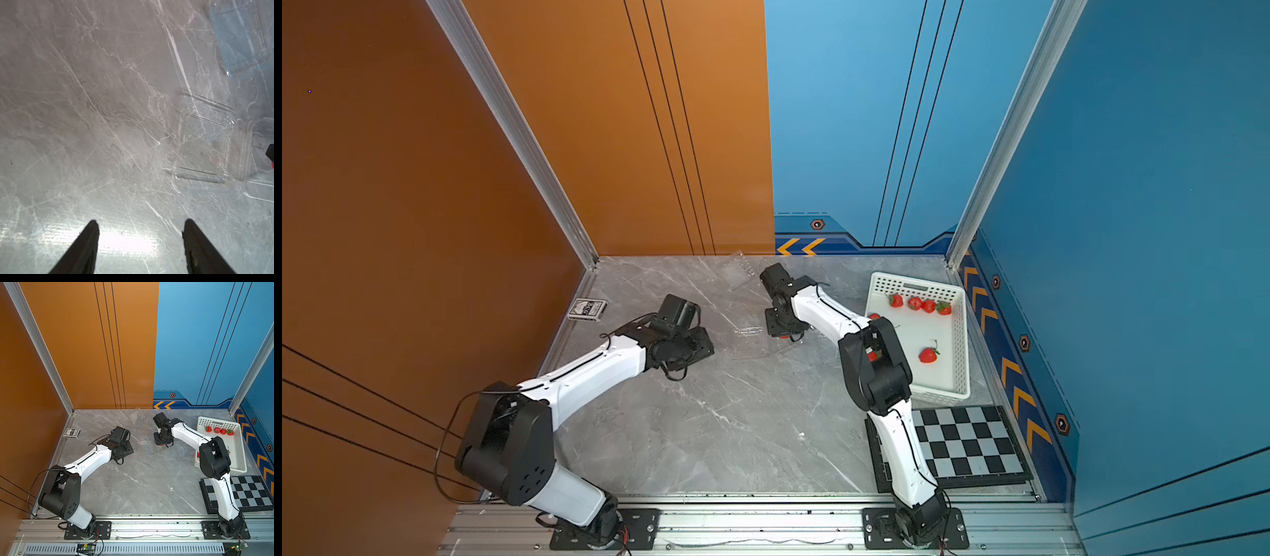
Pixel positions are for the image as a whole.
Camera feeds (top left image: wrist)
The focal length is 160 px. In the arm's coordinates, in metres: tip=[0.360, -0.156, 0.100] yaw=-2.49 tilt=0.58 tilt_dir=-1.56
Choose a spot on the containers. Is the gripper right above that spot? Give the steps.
Containers: pixel (202, 151)
Where the gripper would land: (115, 186)
Error right in the picture ≈ 0.118 m
Error up in the picture ≈ 0.032 m
Picture right, in the arm's axes = (cos(yaw), sin(yaw)) = (cos(-2.49), sin(-2.49)) = (-0.795, -0.606)
Picture up, in the arm's axes = (-sin(yaw), cos(yaw)) = (0.606, -0.795)
Move = error right × picture right + error up × picture up = 0.118 × (-0.795, -0.606) + 0.032 × (0.606, -0.795) = (-0.074, -0.097) m
Goal = tip + move = (0.360, -0.156) + (-0.074, -0.097) = (0.286, -0.253) m
Distance to move = √((-0.074)² + (-0.097)²) = 0.122 m
Lined up (within 0.02 m)? 0.122 ≥ 0.02, so no
